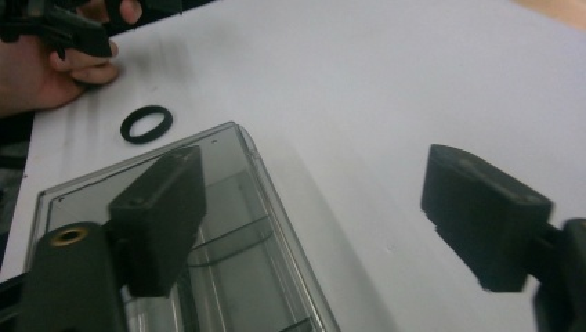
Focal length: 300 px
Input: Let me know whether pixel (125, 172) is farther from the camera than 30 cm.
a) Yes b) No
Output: b
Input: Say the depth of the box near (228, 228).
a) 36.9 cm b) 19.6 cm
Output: b
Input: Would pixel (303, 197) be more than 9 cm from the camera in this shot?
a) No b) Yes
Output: b
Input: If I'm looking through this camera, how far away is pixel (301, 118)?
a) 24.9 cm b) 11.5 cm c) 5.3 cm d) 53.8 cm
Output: a
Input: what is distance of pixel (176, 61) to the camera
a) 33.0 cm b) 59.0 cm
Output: a
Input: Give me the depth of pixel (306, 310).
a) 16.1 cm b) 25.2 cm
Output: a
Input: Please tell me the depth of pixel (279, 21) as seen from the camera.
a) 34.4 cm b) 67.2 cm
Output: a
